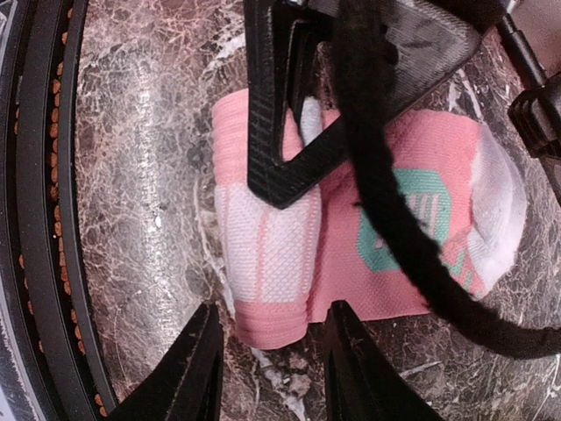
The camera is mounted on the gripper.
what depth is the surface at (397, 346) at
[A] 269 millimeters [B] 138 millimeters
B

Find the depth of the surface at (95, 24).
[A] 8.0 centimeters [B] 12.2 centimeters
B

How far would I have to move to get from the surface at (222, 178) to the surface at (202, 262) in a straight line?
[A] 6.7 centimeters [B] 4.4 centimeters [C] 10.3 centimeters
B

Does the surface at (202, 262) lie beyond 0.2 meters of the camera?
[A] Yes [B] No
B

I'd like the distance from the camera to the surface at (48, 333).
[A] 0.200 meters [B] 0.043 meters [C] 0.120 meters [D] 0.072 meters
C

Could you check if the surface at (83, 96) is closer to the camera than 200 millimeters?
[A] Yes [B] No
A

